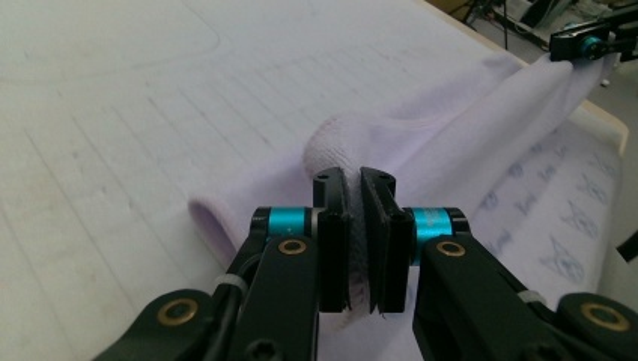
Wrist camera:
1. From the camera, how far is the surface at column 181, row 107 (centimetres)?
Approx. 19.3 centimetres.
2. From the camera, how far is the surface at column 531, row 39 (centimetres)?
Approx. 265.8 centimetres.
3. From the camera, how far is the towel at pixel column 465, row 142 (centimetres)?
Approx. 19.3 centimetres.
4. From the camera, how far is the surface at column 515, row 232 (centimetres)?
Approx. 20.4 centimetres.
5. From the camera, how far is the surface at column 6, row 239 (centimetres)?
Approx. 12.1 centimetres.
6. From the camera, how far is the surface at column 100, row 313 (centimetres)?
Approx. 11.4 centimetres.
